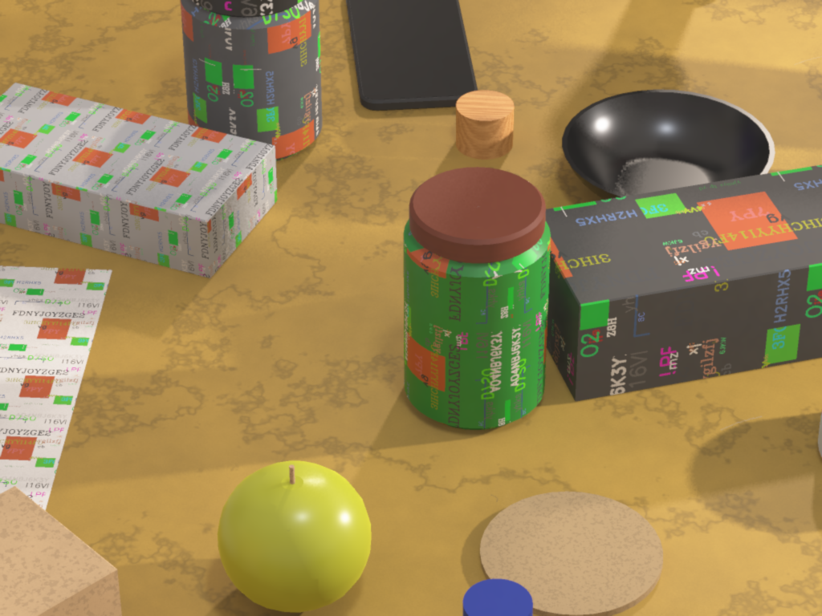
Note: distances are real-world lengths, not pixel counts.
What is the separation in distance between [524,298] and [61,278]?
1.004 feet

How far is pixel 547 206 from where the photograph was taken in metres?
1.503

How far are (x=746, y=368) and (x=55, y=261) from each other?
1.332 ft

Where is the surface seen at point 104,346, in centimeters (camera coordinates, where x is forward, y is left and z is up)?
(139.4, 17.1, -2.1)

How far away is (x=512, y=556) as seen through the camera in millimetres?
1248

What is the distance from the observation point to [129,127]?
149.9 cm

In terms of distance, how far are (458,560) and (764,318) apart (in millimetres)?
231

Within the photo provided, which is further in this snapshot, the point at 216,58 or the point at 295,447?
the point at 216,58

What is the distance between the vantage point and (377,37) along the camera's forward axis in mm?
1648

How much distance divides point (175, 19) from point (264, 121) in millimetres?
198

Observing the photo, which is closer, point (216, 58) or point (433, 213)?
point (433, 213)

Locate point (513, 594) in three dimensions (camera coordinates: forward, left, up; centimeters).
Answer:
(107.2, -4.4, -12.3)

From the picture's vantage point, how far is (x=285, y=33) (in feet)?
4.879

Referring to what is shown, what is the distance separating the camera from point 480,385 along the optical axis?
1.308m

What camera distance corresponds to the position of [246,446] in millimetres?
1323

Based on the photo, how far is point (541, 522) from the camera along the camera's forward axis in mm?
1268
